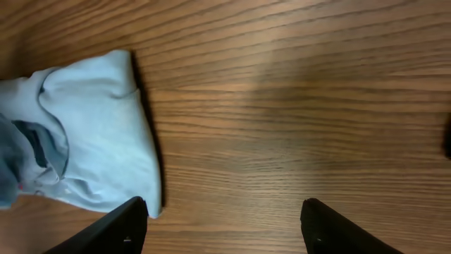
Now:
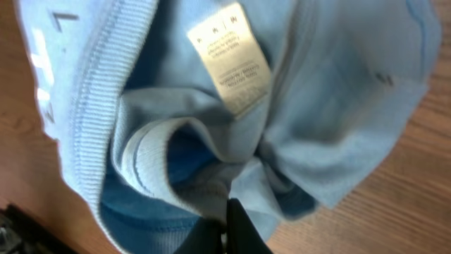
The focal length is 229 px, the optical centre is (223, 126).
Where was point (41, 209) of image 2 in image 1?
out of view
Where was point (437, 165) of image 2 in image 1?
[214, 143]
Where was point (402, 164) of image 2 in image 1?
[201, 148]
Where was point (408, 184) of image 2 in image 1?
[210, 157]
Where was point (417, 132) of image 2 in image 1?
[198, 130]
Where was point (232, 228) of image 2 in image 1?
on the gripper
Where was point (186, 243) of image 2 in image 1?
on the gripper
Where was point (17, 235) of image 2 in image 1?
out of view
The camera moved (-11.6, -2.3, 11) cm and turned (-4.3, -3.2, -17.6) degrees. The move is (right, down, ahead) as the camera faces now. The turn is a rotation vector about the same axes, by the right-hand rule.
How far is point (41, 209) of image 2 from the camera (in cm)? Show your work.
Same point in image 1: out of view, so can't triangulate
Depth ≈ 36.9 cm
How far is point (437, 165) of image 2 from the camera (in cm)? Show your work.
Same point in image 1: (214, 143)
Lens distortion: small
With the camera's turn undone = (214, 143) rotated by (4.3, 3.2, 17.6) degrees = (225, 124)
Parallax in x = 225 − 437 = -212 px
Pixels from centre = 225 − 223 = 2 px
Depth = (focal length × move right − pixels from centre × move ahead) ÷ parallax = (229 × (-11.6) − 2 × 11) ÷ (-212) = (-2656.4 − 22) ÷ (-212) = -2678.4 ÷ (-212) = 12.6 cm
